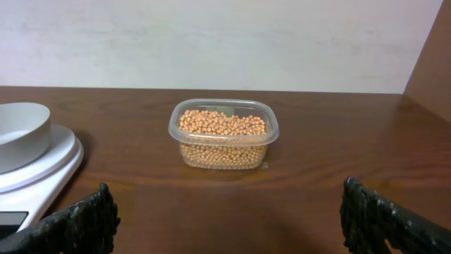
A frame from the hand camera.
1. How deep is the beans at (223, 123) relative to the fingertips, in the gripper's pointing direction? Tell me briefly.
Roughly 278 millimeters.
